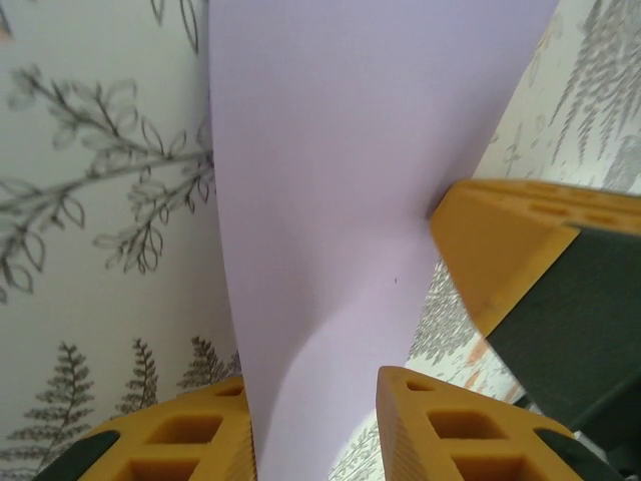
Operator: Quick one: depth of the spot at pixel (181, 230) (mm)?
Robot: 72 mm
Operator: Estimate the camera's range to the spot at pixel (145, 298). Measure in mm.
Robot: 74 mm
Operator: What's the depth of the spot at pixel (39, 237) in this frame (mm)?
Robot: 58 mm
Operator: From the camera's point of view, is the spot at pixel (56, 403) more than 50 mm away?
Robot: yes
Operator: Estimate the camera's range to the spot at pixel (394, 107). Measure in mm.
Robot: 93 mm
